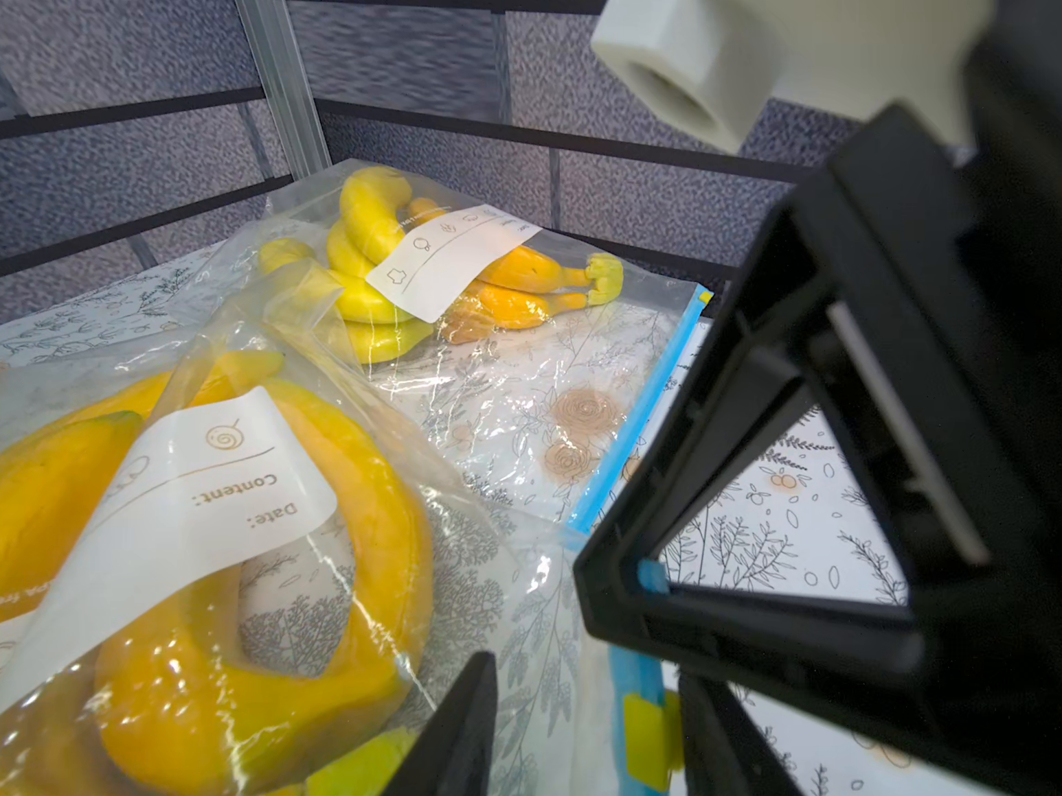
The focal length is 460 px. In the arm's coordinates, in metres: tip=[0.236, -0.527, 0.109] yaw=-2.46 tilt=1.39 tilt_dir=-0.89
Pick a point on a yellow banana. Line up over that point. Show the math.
Yellow banana: pixel (213, 730)
Going straight down, the gripper lands at: (581, 670)
Gap right in the image ≈ -0.098 m
Gap up in the image ≈ 0.003 m
Image right, in the arm's axes = (cos(yaw), sin(yaw)) = (cos(-2.46), sin(-2.46)) = (-0.777, -0.630)
Image up, in the arm's axes = (-sin(yaw), cos(yaw)) = (0.630, -0.777)
Move = gap right * image right + gap up * image up = -0.098 * (-0.777, -0.630) + 0.003 * (0.630, -0.777) = (0.078, 0.059) m
Target = tip + move = (0.236, -0.527) + (0.078, 0.059) = (0.314, -0.468) m
Distance to move = sqrt(0.078^2 + 0.059^2) = 0.098 m
Lined up to begin with (within 0.02 m)? 0.098 >= 0.02, so no
